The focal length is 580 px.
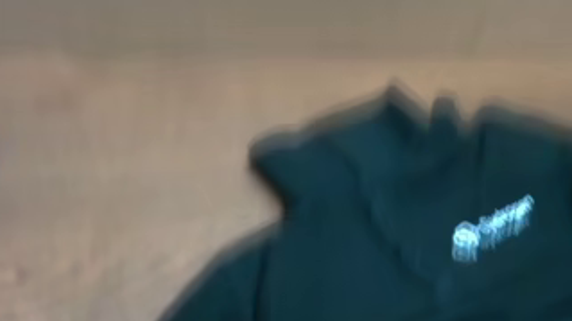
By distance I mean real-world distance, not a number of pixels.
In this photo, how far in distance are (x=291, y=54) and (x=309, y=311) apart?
0.323 m

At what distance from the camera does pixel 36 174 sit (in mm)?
500

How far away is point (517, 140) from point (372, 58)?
195 millimetres

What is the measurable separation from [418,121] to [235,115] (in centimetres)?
17.4

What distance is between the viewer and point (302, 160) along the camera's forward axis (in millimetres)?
493

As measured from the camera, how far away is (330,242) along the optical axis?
0.452m

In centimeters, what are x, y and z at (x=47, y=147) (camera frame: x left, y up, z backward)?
(19.6, 0.8, -52.2)

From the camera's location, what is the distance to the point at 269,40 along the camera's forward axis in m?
0.628

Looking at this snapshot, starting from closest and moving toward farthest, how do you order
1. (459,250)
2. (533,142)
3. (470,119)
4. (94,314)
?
(94,314)
(459,250)
(533,142)
(470,119)

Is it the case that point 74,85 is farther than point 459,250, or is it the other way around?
point 74,85

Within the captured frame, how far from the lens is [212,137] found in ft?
1.801

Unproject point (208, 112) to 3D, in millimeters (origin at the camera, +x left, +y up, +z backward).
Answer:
(70, 44, -573)

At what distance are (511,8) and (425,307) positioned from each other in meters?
0.385

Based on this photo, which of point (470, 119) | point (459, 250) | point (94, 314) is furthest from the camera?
point (470, 119)

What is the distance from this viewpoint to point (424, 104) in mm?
610

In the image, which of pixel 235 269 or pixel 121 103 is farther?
pixel 121 103

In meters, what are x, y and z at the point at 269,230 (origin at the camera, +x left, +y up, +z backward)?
(0.011, -0.056, -0.464)

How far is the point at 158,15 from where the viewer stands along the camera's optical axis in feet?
1.938

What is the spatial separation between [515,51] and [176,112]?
406mm

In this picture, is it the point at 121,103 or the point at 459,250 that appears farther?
the point at 121,103

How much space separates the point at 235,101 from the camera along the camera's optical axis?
587mm

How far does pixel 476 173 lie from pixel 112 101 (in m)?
0.343

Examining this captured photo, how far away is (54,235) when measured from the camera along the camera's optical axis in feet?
1.508
